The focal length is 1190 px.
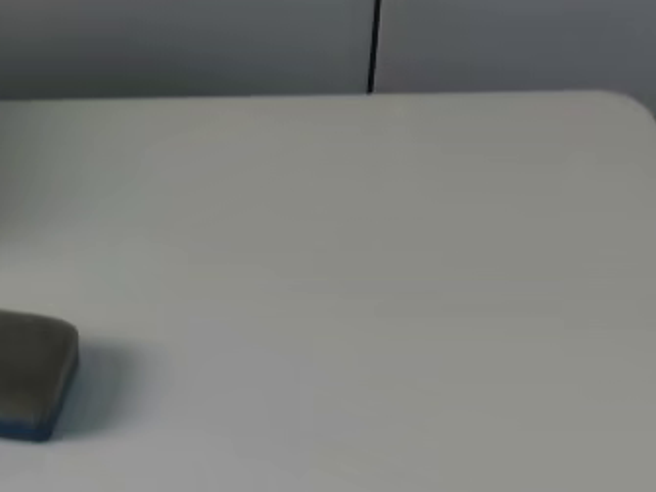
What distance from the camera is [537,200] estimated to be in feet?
2.18

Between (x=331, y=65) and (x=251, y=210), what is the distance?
213 mm

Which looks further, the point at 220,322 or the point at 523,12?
the point at 523,12

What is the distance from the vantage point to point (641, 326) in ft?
1.97

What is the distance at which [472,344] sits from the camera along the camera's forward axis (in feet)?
1.91

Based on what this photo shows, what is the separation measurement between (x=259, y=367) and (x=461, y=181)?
180mm

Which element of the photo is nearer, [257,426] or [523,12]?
[257,426]

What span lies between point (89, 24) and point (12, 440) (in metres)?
0.35

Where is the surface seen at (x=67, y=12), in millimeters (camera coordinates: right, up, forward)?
(-171, 153, 779)

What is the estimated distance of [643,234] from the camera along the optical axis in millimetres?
651

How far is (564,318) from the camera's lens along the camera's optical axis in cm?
60.1

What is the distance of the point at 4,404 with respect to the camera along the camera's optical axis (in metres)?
0.51

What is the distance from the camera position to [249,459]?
1.720ft

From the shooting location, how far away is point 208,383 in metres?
0.55

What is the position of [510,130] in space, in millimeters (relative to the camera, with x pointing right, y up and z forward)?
(108, 69, 709)

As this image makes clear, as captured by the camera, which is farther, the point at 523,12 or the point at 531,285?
the point at 523,12

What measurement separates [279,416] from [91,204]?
6.76 inches

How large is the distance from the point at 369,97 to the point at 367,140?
0.149 feet

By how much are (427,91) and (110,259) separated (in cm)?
31.5

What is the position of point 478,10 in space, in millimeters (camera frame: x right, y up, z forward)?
(101, 158, 797)

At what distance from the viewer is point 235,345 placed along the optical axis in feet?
1.87
